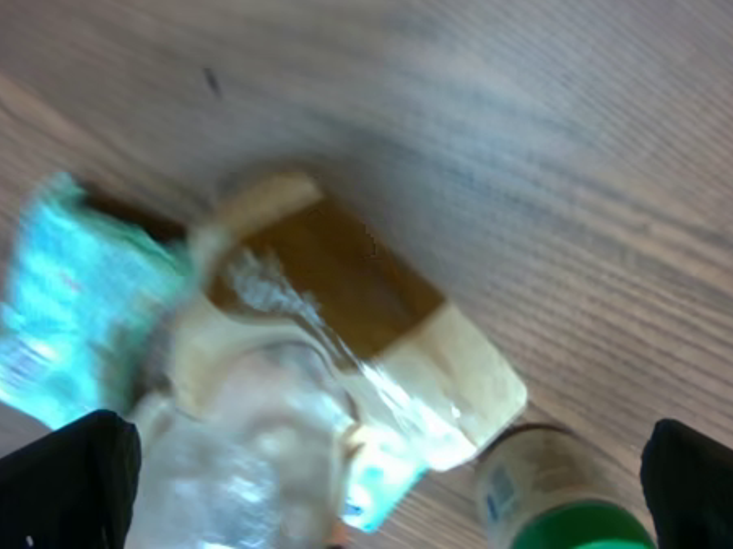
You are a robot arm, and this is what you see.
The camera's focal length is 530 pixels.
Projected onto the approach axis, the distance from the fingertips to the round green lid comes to 7.5 centimetres.
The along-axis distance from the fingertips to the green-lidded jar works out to 8.5 centimetres.
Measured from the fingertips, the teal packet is 17.5 centimetres away.
